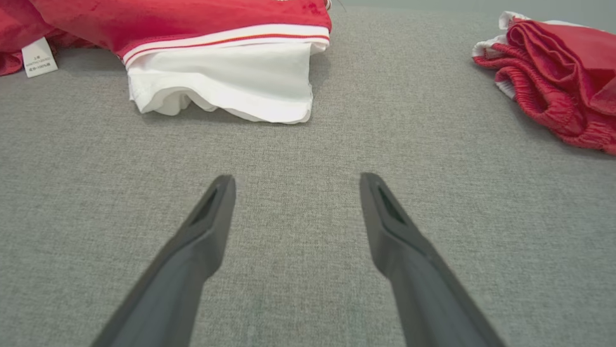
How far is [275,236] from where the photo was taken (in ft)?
0.580

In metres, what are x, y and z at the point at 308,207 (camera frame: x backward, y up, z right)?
(-0.188, -0.020, 0.000)

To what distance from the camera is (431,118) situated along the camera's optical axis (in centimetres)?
24.0

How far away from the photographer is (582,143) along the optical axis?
0.219 m

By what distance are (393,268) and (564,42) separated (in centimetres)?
24.6

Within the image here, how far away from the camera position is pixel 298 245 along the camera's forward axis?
17.5 cm

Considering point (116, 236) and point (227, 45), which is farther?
point (227, 45)

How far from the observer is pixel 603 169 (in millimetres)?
221

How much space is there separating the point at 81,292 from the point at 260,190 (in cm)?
10.9

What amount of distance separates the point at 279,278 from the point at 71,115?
20.1 cm

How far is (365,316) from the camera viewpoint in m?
0.158

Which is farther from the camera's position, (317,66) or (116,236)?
(317,66)

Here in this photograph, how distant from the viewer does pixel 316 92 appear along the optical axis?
252mm

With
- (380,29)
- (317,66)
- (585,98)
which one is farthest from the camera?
(380,29)

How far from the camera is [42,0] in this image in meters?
0.216

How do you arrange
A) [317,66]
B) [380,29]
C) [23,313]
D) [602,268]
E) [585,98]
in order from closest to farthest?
[23,313] → [602,268] → [585,98] → [317,66] → [380,29]

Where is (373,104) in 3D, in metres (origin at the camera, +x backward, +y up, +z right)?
(-0.247, 0.054, 0.051)

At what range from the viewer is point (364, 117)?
237 mm

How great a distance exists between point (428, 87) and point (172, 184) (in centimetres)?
21.5

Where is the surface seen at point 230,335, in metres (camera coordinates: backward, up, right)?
(-0.150, -0.077, -0.037)

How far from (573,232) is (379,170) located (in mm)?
116

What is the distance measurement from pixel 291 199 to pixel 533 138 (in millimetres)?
183

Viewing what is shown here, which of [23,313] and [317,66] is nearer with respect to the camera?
[23,313]
